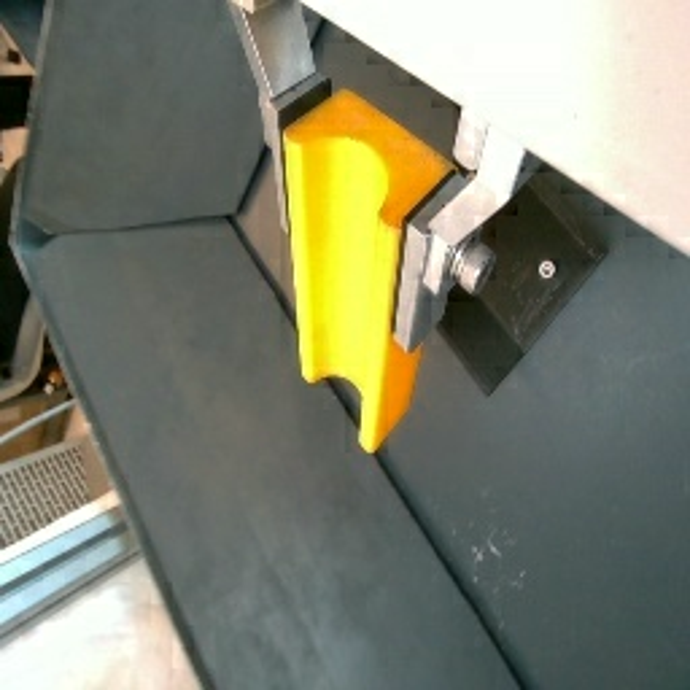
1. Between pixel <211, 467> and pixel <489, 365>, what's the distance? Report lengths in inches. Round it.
about 10 inches
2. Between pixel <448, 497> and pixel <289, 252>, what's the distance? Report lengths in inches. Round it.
about 9 inches
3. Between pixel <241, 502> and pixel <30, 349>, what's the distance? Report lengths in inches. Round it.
about 49 inches
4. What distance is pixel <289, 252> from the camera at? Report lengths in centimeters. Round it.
about 44 centimeters
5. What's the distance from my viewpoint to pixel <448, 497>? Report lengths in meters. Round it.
about 0.37 meters
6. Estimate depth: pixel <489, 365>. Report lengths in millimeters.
about 314 millimeters
